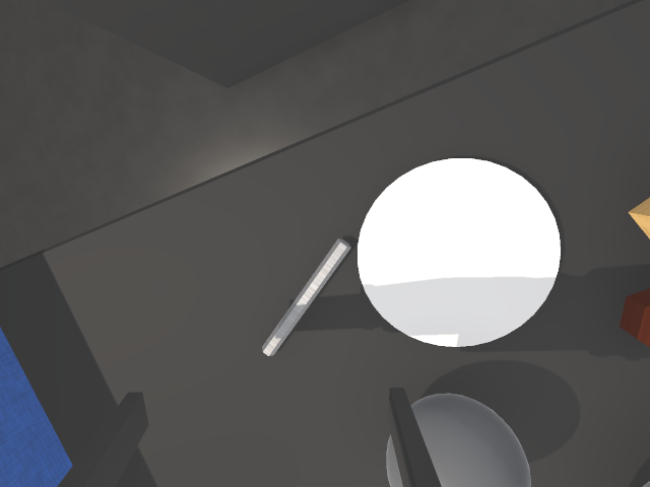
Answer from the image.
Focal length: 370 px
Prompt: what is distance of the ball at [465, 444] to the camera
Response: Around 14.7 centimeters.

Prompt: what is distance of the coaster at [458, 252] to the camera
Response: Around 17.5 centimeters.

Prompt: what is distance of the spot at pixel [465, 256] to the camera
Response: Around 17.5 centimeters.

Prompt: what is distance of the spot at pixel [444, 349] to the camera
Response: Around 19.0 centimeters.

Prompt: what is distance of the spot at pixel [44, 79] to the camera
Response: Around 88.9 centimeters.

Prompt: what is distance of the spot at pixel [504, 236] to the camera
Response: Around 17.0 centimeters.

